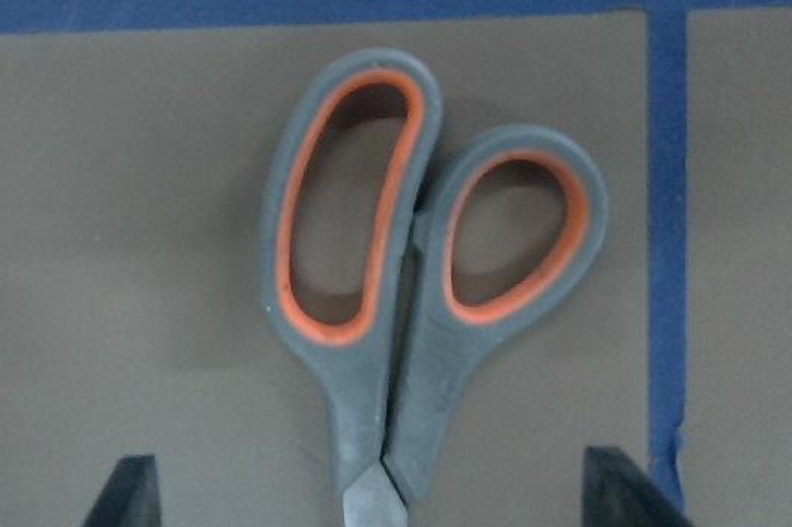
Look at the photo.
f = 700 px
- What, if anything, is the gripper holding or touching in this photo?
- Nothing
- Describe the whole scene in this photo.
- A pair of scissors with grey handles lined in orange lies on a plain grey-brown surface, with only the start of the metal blades in view. Strips of blue run along the top and down the right side of the surface. Two dark, blurry gripper fingertips show at the bottom edge.
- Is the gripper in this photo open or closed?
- The gripper is open.
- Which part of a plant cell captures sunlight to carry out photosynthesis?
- The chloroplast
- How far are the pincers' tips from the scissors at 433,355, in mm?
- 31 mm.
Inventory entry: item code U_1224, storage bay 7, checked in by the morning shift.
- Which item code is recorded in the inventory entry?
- U_1224
